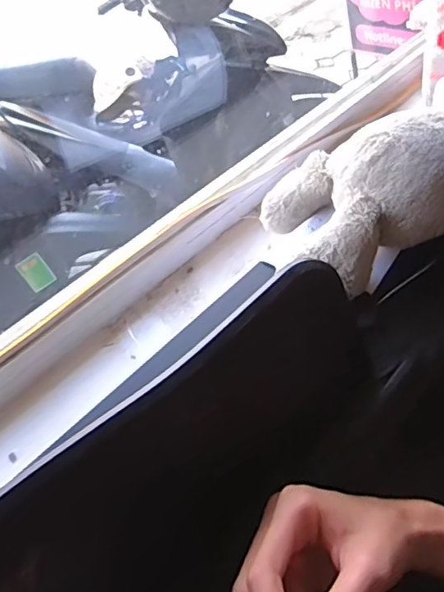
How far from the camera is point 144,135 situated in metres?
1.657

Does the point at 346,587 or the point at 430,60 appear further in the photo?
the point at 430,60

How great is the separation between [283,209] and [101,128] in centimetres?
124.7

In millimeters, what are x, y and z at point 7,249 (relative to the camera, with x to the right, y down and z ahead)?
(-458, -120, 1258)

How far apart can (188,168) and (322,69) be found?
1474mm

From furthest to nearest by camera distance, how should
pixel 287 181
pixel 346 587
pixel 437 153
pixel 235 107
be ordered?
pixel 235 107 → pixel 287 181 → pixel 437 153 → pixel 346 587

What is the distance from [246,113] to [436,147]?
113.6 centimetres

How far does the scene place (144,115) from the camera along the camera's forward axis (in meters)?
1.608

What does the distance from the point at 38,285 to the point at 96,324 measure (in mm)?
502

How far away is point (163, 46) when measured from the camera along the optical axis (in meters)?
1.527

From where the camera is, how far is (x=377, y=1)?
1883mm

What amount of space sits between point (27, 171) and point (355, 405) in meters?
0.972

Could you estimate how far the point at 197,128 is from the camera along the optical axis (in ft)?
4.935

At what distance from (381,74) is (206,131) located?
723 millimetres

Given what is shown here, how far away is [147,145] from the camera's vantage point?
1.631 meters

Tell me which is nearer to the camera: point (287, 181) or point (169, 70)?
point (287, 181)

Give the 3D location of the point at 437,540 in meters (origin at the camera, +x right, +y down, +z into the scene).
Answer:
(0.138, 0.149, 0.363)

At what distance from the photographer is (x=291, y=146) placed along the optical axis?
82.3 cm

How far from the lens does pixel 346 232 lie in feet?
1.452

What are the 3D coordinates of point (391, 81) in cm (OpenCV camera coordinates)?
(30.5, -39.0, 88.3)

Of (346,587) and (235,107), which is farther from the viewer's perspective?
(235,107)

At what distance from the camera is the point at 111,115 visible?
1618 millimetres

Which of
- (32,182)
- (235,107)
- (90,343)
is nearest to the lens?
(90,343)
